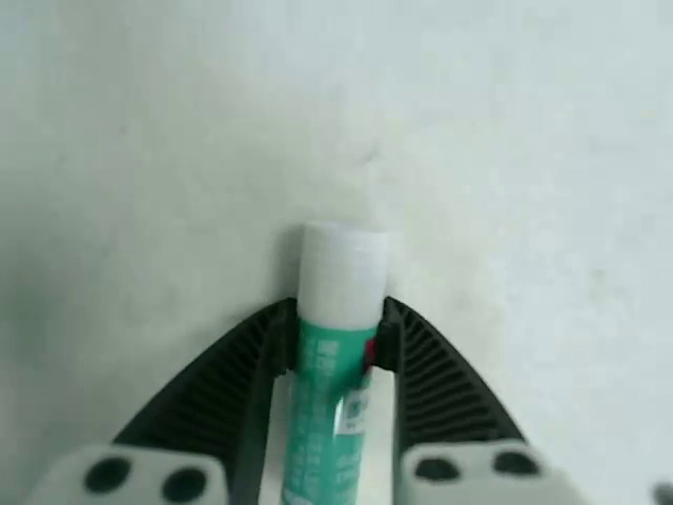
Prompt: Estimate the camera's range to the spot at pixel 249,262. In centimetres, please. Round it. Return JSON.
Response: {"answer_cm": 13}

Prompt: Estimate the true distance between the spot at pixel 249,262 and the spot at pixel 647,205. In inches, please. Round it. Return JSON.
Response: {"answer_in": 4}

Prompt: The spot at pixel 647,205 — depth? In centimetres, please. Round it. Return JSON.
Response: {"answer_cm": 13}

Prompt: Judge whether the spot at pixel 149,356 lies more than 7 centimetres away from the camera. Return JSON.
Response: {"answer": true}

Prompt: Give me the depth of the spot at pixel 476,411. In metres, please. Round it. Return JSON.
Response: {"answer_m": 0.09}

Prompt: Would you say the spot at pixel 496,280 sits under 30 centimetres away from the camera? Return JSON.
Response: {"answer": true}

